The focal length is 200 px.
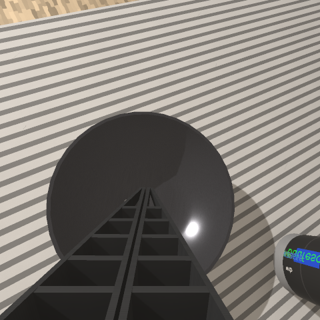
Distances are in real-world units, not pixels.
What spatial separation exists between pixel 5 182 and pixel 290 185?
0.329 meters

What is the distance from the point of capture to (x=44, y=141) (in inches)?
8.67

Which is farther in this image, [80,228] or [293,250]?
[293,250]

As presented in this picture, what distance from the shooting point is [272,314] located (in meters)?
0.215

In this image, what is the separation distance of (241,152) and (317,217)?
13.0cm

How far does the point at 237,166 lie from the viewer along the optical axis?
0.253 meters

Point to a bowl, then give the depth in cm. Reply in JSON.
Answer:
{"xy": [135, 164], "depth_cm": 22.6}

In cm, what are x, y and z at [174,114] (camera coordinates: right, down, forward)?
(1.9, -5.8, 25.5)

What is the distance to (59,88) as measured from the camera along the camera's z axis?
238mm

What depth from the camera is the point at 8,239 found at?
0.634 ft

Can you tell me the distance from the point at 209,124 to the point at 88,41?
18.8 cm

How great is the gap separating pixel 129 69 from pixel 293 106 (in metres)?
0.243

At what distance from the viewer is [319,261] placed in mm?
178

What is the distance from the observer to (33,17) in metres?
1.216

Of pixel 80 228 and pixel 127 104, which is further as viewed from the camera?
pixel 127 104

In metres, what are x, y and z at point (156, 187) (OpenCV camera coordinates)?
(-0.004, 0.031, 0.224)

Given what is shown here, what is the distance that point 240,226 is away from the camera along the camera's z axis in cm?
23.4
